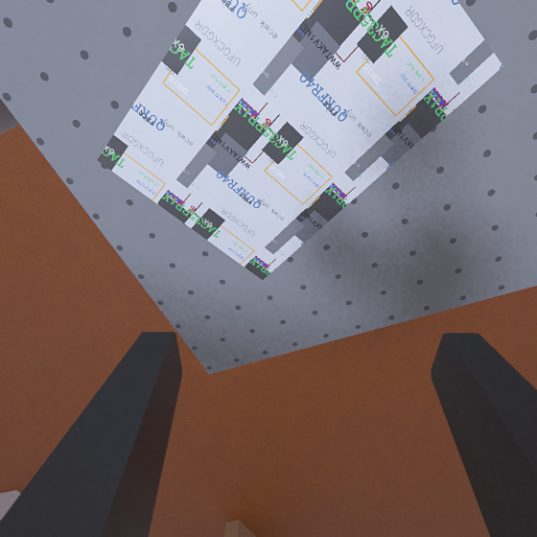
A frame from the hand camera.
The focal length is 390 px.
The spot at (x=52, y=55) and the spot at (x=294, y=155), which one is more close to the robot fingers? The spot at (x=294, y=155).
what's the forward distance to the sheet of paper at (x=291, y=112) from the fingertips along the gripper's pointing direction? Around 28.4 cm.
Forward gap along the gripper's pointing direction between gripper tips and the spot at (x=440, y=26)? Around 28.0 cm.
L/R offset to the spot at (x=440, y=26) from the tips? Right: 12.1 cm.
